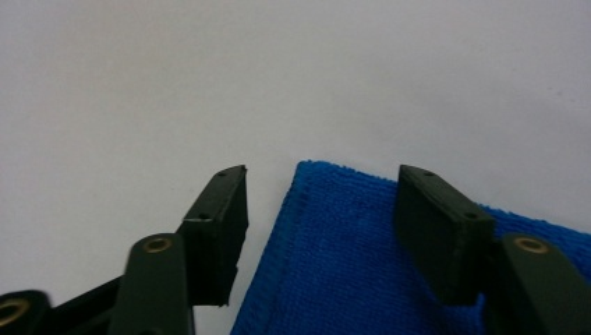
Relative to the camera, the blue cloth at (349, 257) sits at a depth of 94 millimeters.
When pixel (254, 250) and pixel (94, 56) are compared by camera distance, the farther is pixel (94, 56).
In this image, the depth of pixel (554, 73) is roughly 147 millimeters.
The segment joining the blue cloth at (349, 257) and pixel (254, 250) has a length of 43 millimeters.
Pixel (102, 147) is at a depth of 157 millimeters.
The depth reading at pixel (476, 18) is 169 millimeters.
